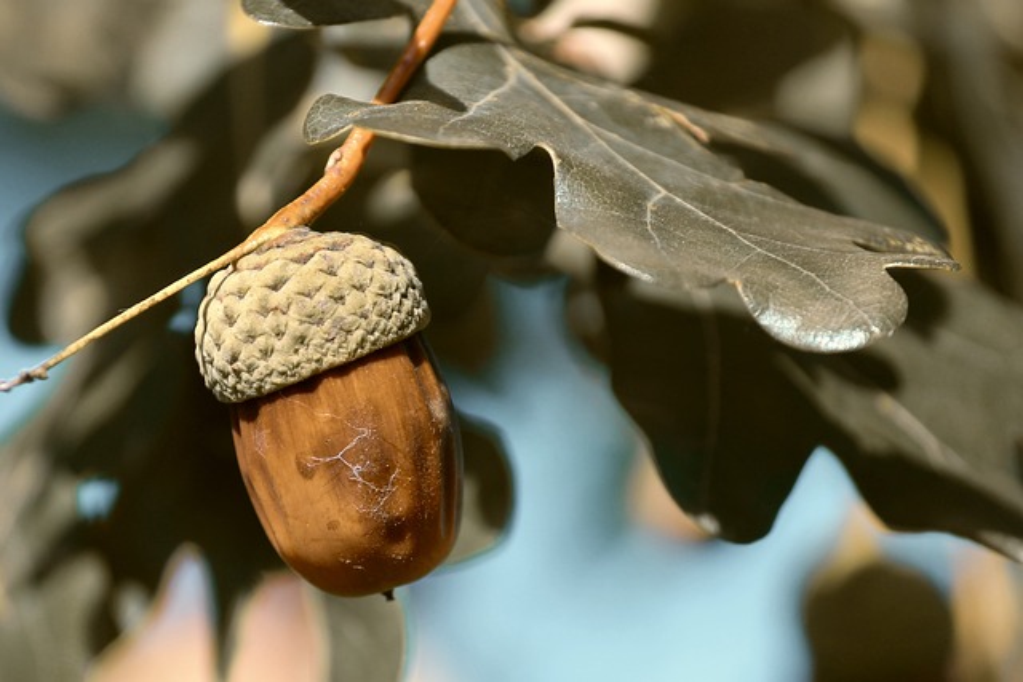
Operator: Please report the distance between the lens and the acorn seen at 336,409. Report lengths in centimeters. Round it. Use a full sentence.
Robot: The distance between the lens and the acorn seen at 336,409 is 15 centimeters.
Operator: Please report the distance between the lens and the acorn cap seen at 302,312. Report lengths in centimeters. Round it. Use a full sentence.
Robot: The distance between the lens and the acorn cap seen at 302,312 is 15 centimeters.
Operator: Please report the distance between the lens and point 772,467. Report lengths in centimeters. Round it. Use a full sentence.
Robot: The distance between the lens and point 772,467 is 19 centimeters.
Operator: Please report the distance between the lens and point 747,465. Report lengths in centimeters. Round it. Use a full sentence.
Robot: The distance between the lens and point 747,465 is 19 centimeters.
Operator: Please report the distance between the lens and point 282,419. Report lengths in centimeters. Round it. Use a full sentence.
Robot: The distance between the lens and point 282,419 is 15 centimeters.
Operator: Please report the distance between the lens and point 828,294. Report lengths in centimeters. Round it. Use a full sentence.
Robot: The distance between the lens and point 828,294 is 14 centimeters.
